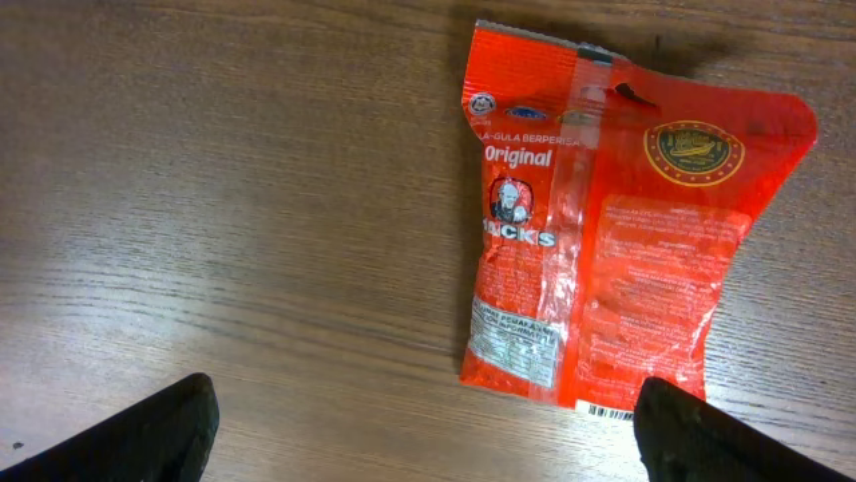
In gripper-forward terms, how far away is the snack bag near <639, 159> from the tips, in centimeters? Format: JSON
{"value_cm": 6.6}
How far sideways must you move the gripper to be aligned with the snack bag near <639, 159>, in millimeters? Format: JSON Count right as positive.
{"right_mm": 69}
